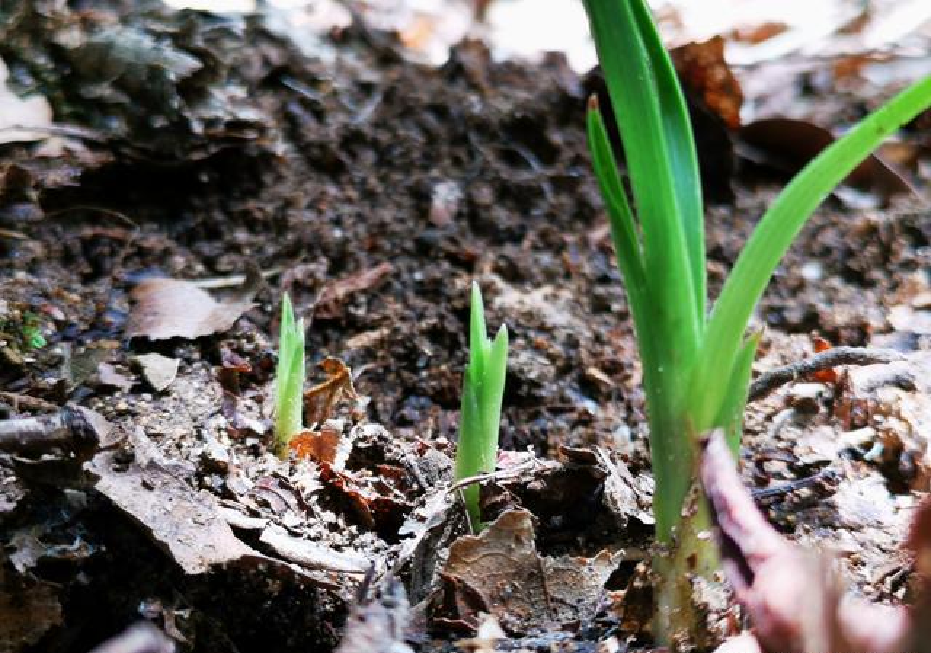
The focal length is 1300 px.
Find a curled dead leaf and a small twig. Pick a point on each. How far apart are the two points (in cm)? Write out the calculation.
Curled dead leaf: pixel (329, 391), depth ≈ 30.8 cm
Small twig: pixel (818, 367), depth ≈ 25.7 cm
Gap across the image ≈ 10.2 cm
Depth gap = 30.8 - 25.7 = 5.1 cm
Straight-line distance = √(gap across the image² + depth gap²) = √(10.2² + 5.1²) = 11.4 cm
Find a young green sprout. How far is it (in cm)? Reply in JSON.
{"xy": [482, 406], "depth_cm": 25.6}
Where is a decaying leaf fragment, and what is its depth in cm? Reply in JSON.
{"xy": [517, 581], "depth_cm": 24.4}
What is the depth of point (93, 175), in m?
0.36
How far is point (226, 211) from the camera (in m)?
0.37
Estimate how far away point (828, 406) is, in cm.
30.4
